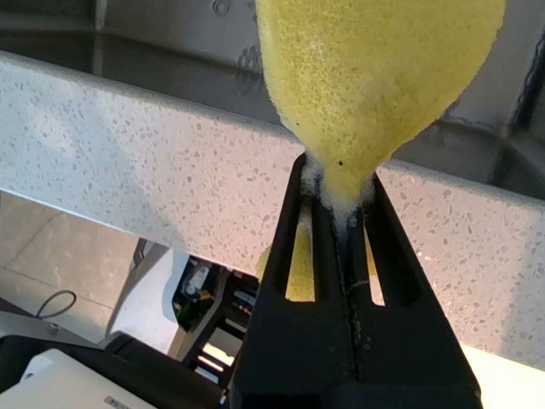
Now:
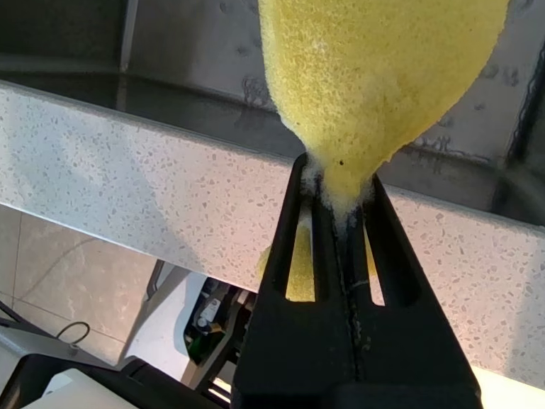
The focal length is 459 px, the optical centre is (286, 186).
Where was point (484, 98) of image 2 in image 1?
[489, 61]
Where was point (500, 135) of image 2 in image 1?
[505, 101]
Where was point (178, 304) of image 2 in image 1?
[165, 272]
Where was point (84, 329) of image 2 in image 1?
[71, 298]
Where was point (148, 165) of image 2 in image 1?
[126, 135]
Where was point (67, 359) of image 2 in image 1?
[47, 339]
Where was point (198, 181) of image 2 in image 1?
[181, 153]
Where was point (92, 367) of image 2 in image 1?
[74, 347]
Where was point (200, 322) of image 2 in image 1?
[189, 289]
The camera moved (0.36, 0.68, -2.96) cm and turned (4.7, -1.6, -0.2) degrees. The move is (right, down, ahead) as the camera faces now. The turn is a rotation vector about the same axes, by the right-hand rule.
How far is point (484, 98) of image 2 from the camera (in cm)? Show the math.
Match in image 1: (489, 61)
Lens distortion: small
Corrected for the turn = (489, 61) rotated by (-4.7, 1.6, 0.2) degrees = (501, 100)
Shift in x = 501 - 484 = 17 px
Pixels from centre = 501 - 286 = 215 px
Depth = (focal length * move right - pixels from centre * move ahead) / shift = (459 * 0.36 - 215 * (-2.96)) / 17 = (165.24 - (-636.4)) / 17 = 801.64 / 17 = 47.2 cm
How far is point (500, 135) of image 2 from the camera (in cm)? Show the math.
Match in image 1: (505, 101)
Lens distortion: small
Corrected for the turn = (505, 101) rotated by (-4.7, 1.6, 0.2) degrees = (518, 139)
Shift in x = 518 - 500 = 18 px
Pixels from centre = 518 - 286 = 232 px
Depth = (focal length * move right - pixels from centre * move ahead) / shift = (459 * 0.36 - 232 * (-2.96)) / 18 = (165.24 - (-686.72)) / 18 = 851.96 / 18 = 47.3 cm
